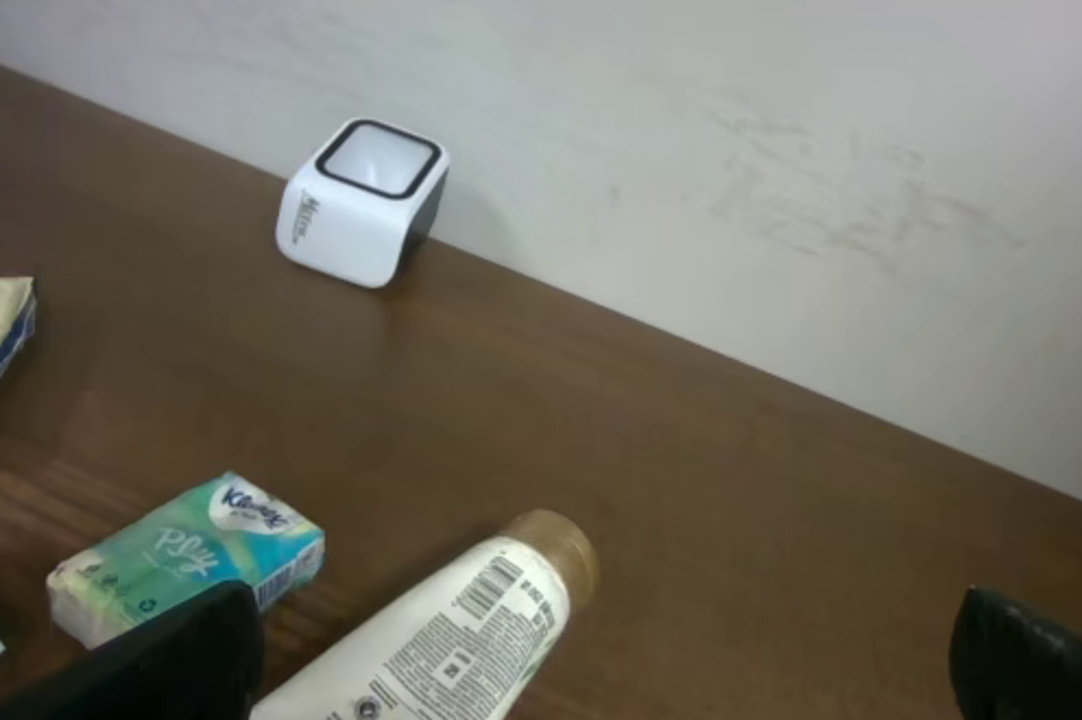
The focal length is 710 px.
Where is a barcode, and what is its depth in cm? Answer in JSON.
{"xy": [476, 601], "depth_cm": 25.7}
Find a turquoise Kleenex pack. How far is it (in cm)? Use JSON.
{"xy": [225, 535], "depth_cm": 26.1}
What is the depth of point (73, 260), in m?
0.43
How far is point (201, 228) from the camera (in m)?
0.52
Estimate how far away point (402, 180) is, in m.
0.53
